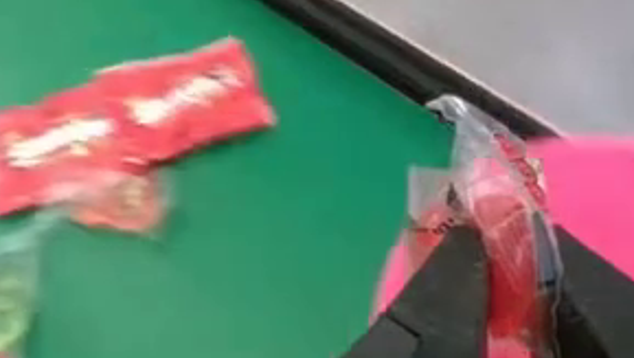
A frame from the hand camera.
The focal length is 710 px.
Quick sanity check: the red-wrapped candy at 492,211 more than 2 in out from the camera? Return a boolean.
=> true
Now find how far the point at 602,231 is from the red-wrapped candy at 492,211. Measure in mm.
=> Straight line: 167 mm.
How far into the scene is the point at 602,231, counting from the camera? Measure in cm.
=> 24.8 cm or so.
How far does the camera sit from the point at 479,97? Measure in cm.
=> The depth is 38.1 cm.
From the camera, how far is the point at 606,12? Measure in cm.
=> 154.8 cm.
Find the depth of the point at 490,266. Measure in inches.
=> Somewhere near 3.6 in.
